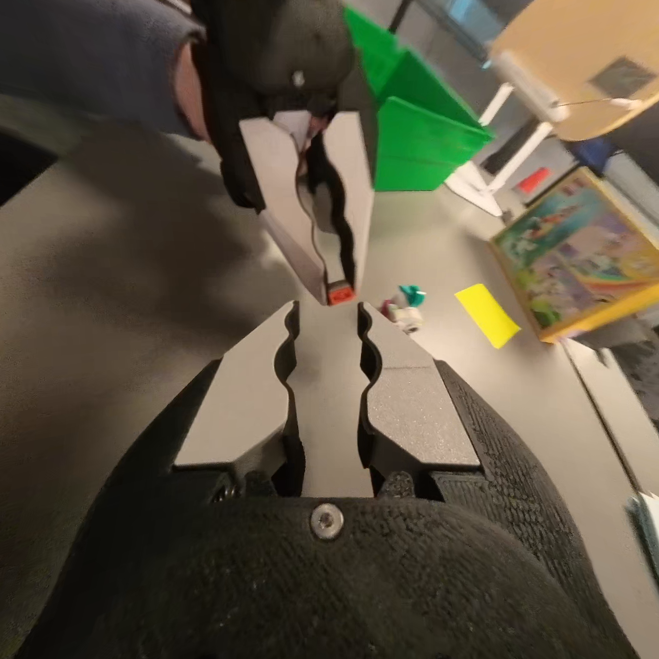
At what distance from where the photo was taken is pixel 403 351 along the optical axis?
0.099 metres

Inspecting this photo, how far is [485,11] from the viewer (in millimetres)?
1971

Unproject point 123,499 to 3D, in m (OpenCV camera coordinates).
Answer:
(-0.042, 0.035, 0.057)

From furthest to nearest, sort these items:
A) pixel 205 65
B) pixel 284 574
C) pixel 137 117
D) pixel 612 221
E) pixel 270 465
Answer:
pixel 612 221 → pixel 137 117 → pixel 205 65 → pixel 270 465 → pixel 284 574

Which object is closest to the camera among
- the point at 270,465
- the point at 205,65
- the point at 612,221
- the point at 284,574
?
the point at 284,574

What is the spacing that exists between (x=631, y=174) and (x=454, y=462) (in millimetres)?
4281

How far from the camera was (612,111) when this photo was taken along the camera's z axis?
383mm

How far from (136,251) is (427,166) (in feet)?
1.202

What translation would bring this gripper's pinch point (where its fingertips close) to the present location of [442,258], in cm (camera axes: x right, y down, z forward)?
(14.9, -8.0, 21.1)

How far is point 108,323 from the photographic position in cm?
14.3

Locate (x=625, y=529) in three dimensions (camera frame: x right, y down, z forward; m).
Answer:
(0.284, 0.191, 0.265)

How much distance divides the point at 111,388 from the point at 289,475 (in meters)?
0.097

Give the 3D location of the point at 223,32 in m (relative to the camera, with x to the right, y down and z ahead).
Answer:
(-0.047, -0.131, 0.122)

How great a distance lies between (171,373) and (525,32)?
31.52 inches

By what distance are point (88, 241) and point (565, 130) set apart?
61.8 centimetres

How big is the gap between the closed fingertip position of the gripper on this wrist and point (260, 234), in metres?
0.111

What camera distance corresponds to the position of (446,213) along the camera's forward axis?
45.0cm

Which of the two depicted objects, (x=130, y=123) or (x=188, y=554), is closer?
(x=188, y=554)

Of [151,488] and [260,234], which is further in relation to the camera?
[260,234]

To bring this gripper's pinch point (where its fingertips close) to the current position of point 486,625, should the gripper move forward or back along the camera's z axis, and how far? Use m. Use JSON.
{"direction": "back", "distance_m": 0.114}

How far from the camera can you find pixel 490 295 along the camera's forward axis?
1.244ft

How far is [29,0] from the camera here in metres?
0.155

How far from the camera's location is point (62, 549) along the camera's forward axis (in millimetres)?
100

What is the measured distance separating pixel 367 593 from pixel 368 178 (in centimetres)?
17.6

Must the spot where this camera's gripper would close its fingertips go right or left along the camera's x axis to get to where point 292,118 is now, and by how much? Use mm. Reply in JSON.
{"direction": "left", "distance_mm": 21}

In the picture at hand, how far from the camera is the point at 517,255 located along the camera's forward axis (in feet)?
1.392

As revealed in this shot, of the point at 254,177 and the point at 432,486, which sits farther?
the point at 254,177
